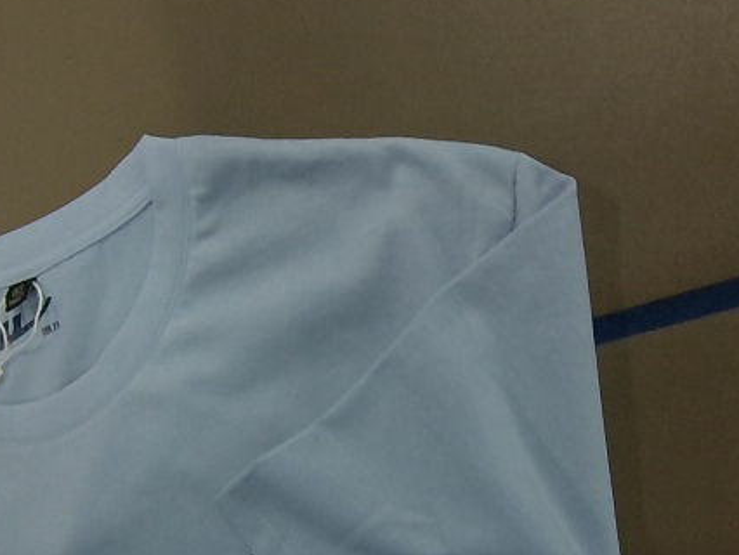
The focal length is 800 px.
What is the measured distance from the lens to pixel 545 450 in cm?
29.2

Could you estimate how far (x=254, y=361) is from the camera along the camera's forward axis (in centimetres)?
33.1

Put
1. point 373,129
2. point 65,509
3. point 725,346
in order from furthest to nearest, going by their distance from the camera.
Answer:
point 65,509 → point 373,129 → point 725,346

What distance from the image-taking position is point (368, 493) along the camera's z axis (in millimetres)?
311

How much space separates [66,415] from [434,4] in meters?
0.237

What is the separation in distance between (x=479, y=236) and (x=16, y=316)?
0.219 metres

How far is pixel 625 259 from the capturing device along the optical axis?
0.290 metres

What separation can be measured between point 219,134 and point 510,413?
171mm

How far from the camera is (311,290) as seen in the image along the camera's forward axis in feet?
1.067

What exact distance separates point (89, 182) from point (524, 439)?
0.225 meters

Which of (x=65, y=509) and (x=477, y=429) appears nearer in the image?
(x=477, y=429)

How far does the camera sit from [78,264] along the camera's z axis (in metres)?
0.363

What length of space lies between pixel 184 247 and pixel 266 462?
0.098 m

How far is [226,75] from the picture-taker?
350mm

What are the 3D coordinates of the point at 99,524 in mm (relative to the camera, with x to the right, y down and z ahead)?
(-118, 108, 347)

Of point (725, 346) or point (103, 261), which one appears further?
point (103, 261)

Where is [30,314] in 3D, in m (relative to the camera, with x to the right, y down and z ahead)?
(-0.156, 0.017, 0.370)

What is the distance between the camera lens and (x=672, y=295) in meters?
0.284

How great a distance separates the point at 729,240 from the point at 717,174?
0.078ft

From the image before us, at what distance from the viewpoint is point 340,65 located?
33.3cm

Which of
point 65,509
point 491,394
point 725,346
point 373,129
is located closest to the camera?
point 725,346

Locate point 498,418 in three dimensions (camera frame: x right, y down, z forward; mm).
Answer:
(48, 53, 298)

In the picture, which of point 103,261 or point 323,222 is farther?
point 103,261
